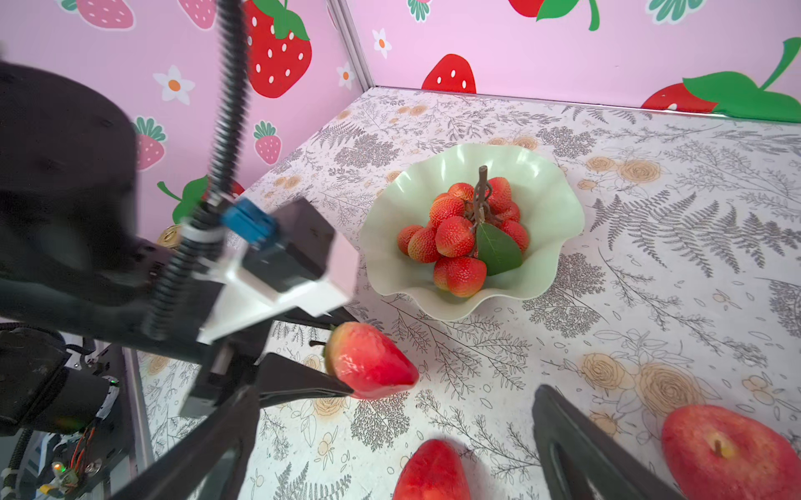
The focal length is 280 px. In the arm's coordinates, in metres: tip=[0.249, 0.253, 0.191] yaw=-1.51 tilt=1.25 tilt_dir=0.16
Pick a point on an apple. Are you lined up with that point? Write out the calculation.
Apple: at (716, 467)
Where the gripper would land, going straight down: (455, 467)
Error right in the picture ≈ 0.147 m
Error up in the picture ≈ -0.007 m
Picture right, in the arm's axes = (cos(yaw), sin(yaw)) = (cos(-1.51), sin(-1.51)) = (0.061, -0.998)
Picture up, in the arm's axes = (-sin(yaw), cos(yaw)) = (0.998, 0.061)
Move = error right × picture right + error up × picture up = 0.147 × (0.061, -0.998) + (-0.007) × (0.998, 0.061) = (0.002, -0.147) m
Target = tip + move = (0.249, 0.253) + (0.002, -0.147) = (0.251, 0.106) m
Length of the move = √(0.002² + (-0.147)²) = 0.147 m
Lined up (within 0.02 m)? 0.147 ≥ 0.02, so no
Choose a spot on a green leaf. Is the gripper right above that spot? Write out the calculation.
Green leaf: at (499, 251)
Where the gripper would land, going straight down: (455, 467)
Error right in the picture ≈ 0.068 m
Error up in the picture ≈ 0.140 m
Picture right, in the arm's axes = (cos(yaw), sin(yaw)) = (cos(-1.51), sin(-1.51)) = (0.061, -0.998)
Picture up, in the arm's axes = (-sin(yaw), cos(yaw)) = (0.998, 0.061)
Move = error right × picture right + error up × picture up = 0.068 × (0.061, -0.998) + 0.140 × (0.998, 0.061) = (0.144, -0.059) m
Target = tip + move = (0.249, 0.253) + (0.144, -0.059) = (0.393, 0.194) m
Length of the move = √(0.144² + (-0.059)²) = 0.156 m
Lined up (within 0.02 m)? 0.156 ≥ 0.02, so no
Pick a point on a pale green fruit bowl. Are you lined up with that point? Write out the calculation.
Pale green fruit bowl: at (552, 214)
Where the gripper would land, going straight down: (455, 467)
Error right in the picture ≈ 0.129 m
Error up in the picture ≈ 0.182 m
Picture right, in the arm's axes = (cos(yaw), sin(yaw)) = (cos(-1.51), sin(-1.51)) = (0.061, -0.998)
Picture up, in the arm's axes = (-sin(yaw), cos(yaw)) = (0.998, 0.061)
Move = error right × picture right + error up × picture up = 0.129 × (0.061, -0.998) + 0.182 × (0.998, 0.061) = (0.190, -0.118) m
Target = tip + move = (0.249, 0.253) + (0.190, -0.118) = (0.439, 0.135) m
Length of the move = √(0.190² + (-0.118)²) = 0.224 m
Lined up (within 0.02 m)? 0.224 ≥ 0.02, so no
